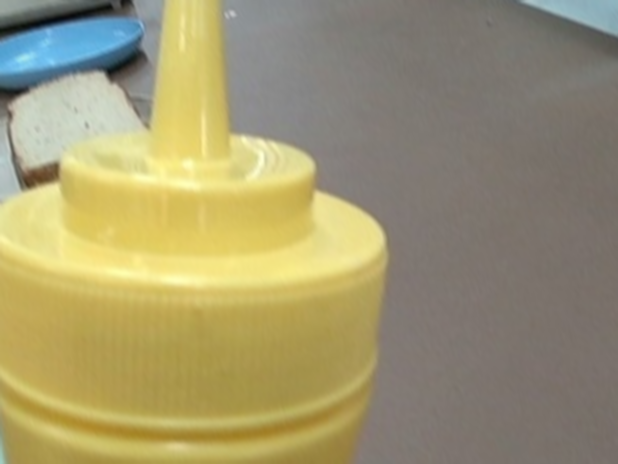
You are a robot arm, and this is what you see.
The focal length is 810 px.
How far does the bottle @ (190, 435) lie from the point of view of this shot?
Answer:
9.6 centimetres
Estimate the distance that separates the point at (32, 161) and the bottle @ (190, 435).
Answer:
53.7 centimetres
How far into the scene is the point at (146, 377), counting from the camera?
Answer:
9.3 centimetres
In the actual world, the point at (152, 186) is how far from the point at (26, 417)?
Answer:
3.3 centimetres
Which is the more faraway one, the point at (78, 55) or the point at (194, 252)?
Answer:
The point at (78, 55)
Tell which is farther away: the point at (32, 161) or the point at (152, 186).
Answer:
The point at (32, 161)
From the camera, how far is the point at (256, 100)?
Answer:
71.1 centimetres
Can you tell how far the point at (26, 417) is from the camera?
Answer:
9.6 centimetres
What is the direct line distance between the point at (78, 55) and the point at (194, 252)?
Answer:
84.6 centimetres
